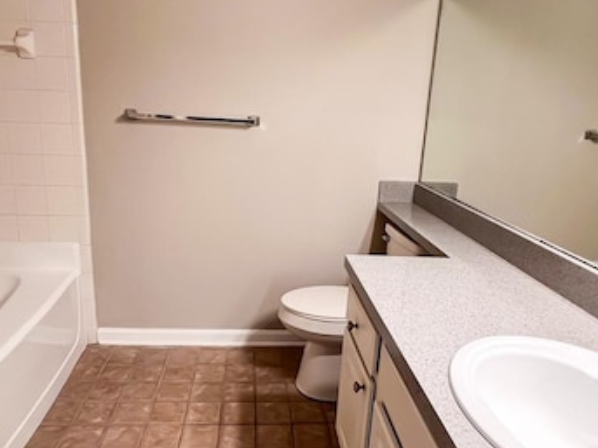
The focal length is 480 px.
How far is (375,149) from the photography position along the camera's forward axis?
2.36m

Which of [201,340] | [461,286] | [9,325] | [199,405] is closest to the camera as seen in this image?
[461,286]

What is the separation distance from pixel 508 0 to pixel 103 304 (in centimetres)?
226

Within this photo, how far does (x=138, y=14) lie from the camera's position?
6.88 ft

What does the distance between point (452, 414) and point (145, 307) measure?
1970 mm

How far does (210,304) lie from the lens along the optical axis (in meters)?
2.47

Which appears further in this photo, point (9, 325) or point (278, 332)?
point (278, 332)

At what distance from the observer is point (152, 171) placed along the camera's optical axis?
226cm

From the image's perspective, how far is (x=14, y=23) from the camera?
2027mm

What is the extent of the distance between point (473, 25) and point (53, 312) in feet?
7.01

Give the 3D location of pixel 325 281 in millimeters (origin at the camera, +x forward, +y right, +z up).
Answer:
(2503, 132, -302)

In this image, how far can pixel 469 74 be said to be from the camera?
6.85 ft

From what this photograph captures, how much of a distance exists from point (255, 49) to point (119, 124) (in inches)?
28.0

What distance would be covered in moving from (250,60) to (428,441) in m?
1.82

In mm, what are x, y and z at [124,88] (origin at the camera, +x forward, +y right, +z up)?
(2159, -793, 615)

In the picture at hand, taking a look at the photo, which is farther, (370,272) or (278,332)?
(278,332)

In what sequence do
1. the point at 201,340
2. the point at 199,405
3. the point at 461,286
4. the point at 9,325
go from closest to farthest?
the point at 461,286 → the point at 9,325 → the point at 199,405 → the point at 201,340

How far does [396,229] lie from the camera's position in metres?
2.18

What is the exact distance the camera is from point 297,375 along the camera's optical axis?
7.40 ft

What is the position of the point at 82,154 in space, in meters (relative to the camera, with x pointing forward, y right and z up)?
(2.18, -1.00, 0.32)

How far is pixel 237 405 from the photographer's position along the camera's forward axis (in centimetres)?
202

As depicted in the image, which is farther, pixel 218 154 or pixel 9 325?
pixel 218 154

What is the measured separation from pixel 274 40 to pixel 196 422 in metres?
1.68
